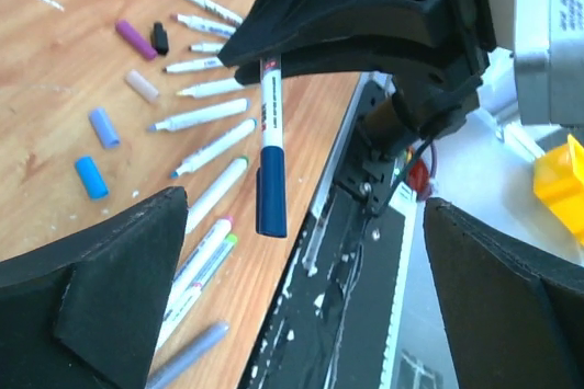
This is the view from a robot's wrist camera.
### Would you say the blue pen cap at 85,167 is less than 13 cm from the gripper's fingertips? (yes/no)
No

